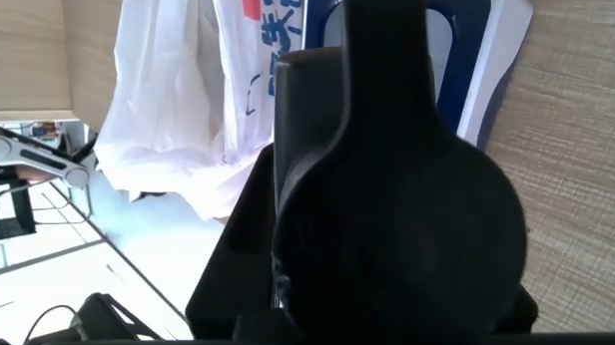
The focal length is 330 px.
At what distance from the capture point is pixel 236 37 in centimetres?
19.1

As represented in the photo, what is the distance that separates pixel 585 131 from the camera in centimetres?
15.8

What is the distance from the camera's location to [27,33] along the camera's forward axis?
1.706ft

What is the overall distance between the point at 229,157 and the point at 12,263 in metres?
3.27

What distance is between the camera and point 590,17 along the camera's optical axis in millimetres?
152

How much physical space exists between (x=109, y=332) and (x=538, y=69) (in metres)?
0.60

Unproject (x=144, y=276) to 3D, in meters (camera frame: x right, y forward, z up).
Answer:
(-1.206, 2.375, -0.770)

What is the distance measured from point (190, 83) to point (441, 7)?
0.852ft

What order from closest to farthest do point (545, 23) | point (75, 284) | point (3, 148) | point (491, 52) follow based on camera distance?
point (491, 52) → point (545, 23) → point (3, 148) → point (75, 284)

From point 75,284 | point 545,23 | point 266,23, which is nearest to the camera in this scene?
point 545,23

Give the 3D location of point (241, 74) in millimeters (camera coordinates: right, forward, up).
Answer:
(-41, 200, 62)

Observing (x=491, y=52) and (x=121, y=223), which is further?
(x=121, y=223)

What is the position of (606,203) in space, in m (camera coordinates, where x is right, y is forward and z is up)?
(0.145, 0.157, -0.015)

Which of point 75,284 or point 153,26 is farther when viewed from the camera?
point 75,284

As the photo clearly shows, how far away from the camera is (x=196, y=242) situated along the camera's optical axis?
1.84 m

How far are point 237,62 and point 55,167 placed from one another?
185.8cm

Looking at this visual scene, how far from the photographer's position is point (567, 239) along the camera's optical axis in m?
0.17

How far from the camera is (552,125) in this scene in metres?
0.17

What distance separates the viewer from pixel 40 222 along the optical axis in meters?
2.93

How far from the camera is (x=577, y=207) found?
6.45 inches

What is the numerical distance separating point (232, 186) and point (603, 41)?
0.24 meters

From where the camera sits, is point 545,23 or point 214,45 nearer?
point 545,23

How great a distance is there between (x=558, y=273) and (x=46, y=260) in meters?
3.31
